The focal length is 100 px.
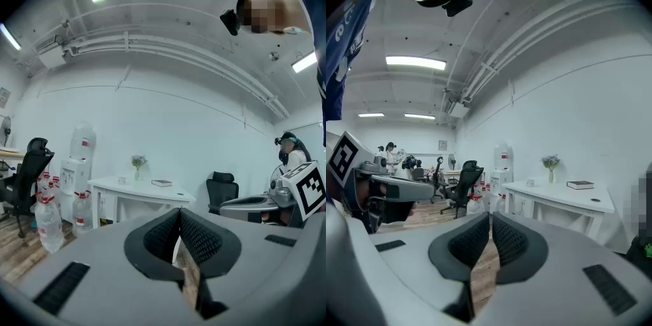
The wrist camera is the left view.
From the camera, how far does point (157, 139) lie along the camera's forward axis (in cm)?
142.6

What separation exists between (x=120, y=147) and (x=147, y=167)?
0.50 meters

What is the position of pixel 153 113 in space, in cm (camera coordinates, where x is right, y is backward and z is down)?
(-17.2, -143.4, -78.8)

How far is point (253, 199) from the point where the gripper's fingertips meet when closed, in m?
0.17

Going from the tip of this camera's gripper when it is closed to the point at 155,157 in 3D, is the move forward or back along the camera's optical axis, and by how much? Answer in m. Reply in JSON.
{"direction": "forward", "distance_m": 1.310}

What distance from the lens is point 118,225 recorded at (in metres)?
0.07

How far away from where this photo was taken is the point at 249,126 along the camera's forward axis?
61.10 inches

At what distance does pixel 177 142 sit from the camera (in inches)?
56.90

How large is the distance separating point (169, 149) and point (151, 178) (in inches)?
20.17

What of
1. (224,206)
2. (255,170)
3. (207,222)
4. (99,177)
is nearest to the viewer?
(207,222)

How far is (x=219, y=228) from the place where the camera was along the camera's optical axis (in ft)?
0.19

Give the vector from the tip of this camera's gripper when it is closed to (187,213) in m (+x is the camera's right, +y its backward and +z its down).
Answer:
(-0.002, 0.017, 0.000)

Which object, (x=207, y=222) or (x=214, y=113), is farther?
(x=214, y=113)

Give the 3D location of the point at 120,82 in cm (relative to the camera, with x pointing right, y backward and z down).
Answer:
(-82.6, -142.0, -145.1)

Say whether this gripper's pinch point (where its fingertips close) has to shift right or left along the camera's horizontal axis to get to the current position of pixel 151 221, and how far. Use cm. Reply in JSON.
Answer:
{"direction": "left", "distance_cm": 3.7}

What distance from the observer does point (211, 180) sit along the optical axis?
1.39 meters

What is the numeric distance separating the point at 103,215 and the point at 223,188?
6.517 ft

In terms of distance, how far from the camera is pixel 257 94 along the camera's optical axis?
3.797ft

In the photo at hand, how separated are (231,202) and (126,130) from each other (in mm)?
1537

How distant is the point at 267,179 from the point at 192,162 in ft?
7.16

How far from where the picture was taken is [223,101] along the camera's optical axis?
1.53m

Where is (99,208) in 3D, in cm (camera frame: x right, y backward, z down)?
(-59.9, -79.2, 41.7)

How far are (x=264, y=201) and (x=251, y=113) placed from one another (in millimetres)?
2712

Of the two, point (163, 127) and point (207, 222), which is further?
point (163, 127)

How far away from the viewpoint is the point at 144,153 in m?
1.41

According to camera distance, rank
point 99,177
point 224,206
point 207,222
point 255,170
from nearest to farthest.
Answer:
1. point 207,222
2. point 224,206
3. point 99,177
4. point 255,170
